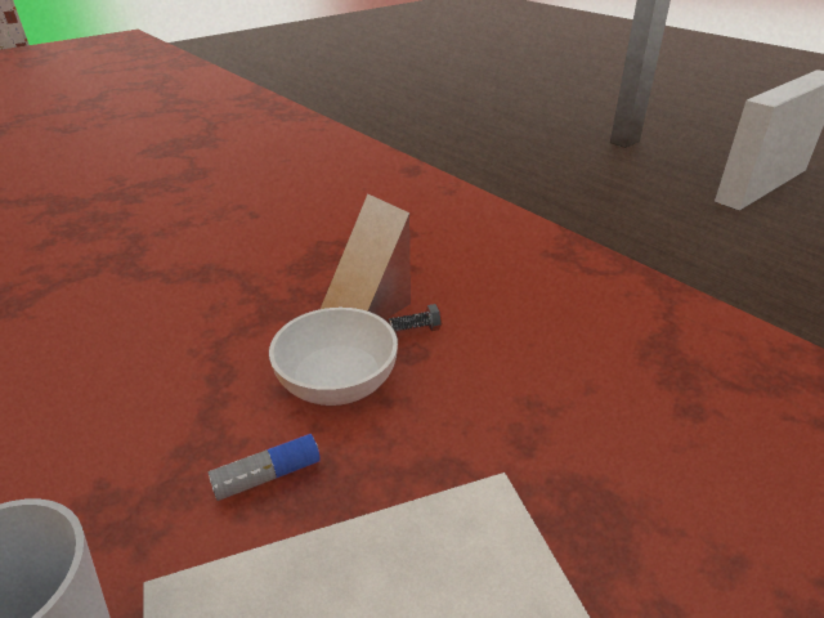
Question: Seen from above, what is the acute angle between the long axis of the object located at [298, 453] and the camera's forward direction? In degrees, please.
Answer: 63

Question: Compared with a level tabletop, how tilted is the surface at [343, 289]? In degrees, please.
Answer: 55

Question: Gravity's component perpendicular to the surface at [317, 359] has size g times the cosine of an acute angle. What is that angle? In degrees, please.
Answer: 0

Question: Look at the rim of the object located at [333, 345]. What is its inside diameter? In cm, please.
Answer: 9

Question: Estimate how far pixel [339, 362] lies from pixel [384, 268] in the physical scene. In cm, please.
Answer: 8

